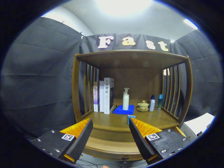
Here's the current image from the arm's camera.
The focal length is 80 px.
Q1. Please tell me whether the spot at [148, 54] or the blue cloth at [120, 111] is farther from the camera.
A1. the blue cloth at [120, 111]

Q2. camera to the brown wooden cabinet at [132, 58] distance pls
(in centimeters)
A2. 34 cm

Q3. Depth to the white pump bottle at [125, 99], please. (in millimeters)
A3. 508 mm

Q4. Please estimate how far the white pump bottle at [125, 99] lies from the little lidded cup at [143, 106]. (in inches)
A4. 5 in

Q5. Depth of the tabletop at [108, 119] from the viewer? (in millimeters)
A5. 388 mm

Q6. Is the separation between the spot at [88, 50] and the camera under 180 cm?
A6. yes

